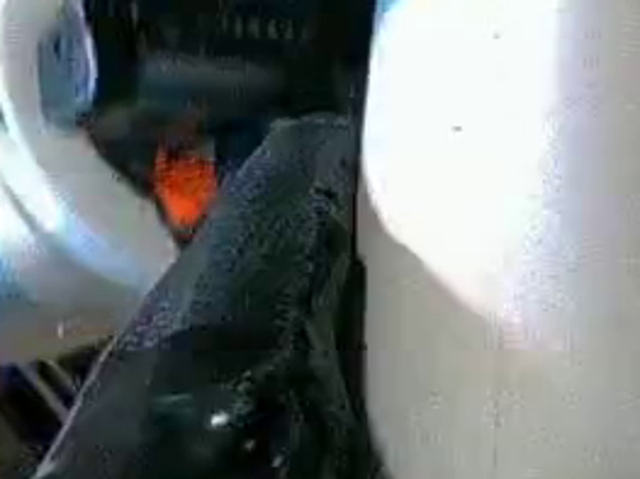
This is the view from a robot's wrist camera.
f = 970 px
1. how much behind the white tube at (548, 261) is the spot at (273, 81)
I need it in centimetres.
6.9 cm.
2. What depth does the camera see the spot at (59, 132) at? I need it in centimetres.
17.1 cm.
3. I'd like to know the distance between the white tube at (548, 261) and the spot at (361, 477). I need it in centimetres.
2.5 cm.
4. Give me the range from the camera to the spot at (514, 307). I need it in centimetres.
8.1 cm.
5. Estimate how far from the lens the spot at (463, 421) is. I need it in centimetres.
8.2 cm.
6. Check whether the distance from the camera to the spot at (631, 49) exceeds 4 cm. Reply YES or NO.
YES.
